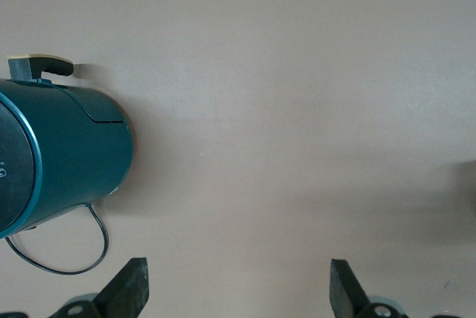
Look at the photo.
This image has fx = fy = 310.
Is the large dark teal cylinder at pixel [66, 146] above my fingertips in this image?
yes
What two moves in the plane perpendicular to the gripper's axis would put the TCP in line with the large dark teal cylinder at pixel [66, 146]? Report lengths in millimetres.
left 255 mm, up 61 mm
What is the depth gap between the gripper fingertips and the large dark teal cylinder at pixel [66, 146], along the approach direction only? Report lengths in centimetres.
~26.7 cm
